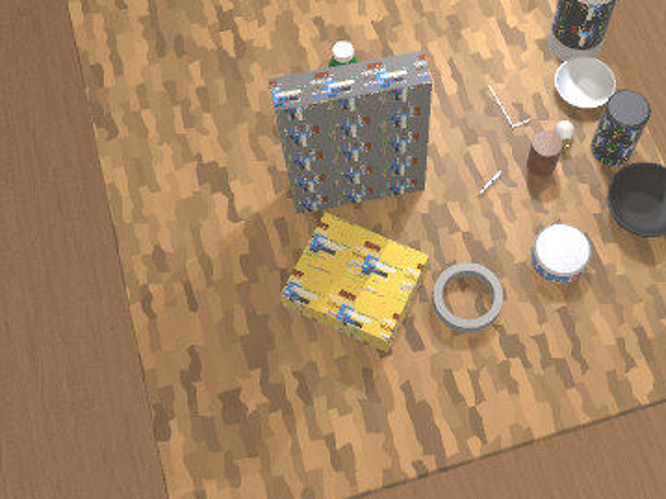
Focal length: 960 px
* **the can @ (620, 127) z distance from camera:** 1.4 m
* **the bowl @ (648, 199) depth from viewpoint:** 1.5 m
* **the spot at pixel (288, 284) camera distance:** 1.4 m
* **estimated depth of the box @ (355, 281):** 1.4 m
* **depth at the spot at pixel (312, 249):** 1.4 m
